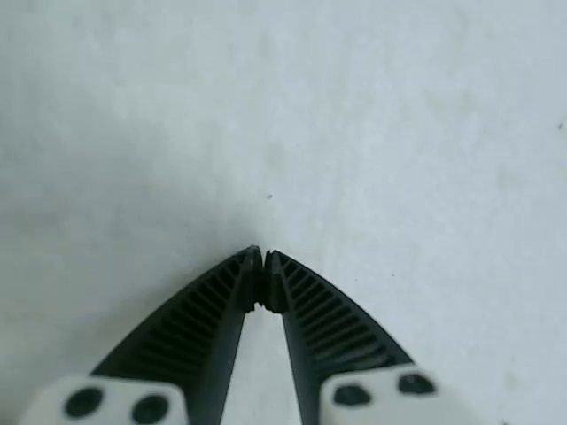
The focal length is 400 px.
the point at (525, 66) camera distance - 17.9 cm
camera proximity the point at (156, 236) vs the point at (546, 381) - the point at (156, 236)
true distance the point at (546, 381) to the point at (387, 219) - 13.8 cm
